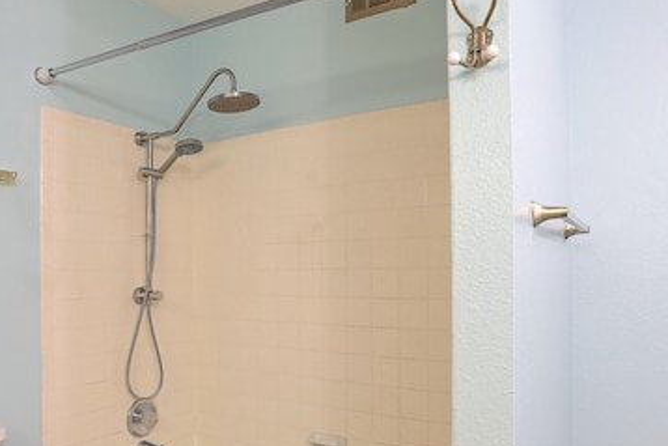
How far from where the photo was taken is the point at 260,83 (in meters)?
2.35

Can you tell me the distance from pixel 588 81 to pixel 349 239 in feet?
3.25

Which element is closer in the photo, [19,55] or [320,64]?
[19,55]

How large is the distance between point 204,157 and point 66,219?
74 cm

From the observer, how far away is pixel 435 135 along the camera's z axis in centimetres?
197

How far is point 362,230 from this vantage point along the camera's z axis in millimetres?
2073

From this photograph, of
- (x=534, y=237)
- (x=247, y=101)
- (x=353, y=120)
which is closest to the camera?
(x=534, y=237)

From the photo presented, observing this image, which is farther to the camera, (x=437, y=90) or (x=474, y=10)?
(x=437, y=90)

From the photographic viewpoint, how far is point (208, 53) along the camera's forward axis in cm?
250

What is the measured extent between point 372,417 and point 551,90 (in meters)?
1.27

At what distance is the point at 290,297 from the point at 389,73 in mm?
961

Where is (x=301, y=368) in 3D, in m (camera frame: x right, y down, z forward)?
(-0.14, 0.61, 2.15)

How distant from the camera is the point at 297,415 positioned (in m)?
2.14

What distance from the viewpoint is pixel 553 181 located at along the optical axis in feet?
5.09

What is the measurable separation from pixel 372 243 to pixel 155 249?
0.93m

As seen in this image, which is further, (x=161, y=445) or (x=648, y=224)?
(x=161, y=445)

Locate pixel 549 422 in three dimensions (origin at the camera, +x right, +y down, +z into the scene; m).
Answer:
(0.58, 0.54, 1.43)

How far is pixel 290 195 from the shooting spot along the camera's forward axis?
2.24 meters

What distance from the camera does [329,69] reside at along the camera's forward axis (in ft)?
7.19

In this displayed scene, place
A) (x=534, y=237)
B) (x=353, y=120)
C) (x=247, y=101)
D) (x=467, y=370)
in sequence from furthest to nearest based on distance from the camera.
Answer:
(x=353, y=120) > (x=247, y=101) > (x=534, y=237) > (x=467, y=370)

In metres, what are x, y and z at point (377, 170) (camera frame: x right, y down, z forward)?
(0.16, -0.19, 2.06)

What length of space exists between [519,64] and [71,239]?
1.59 m

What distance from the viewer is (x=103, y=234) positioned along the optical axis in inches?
79.6
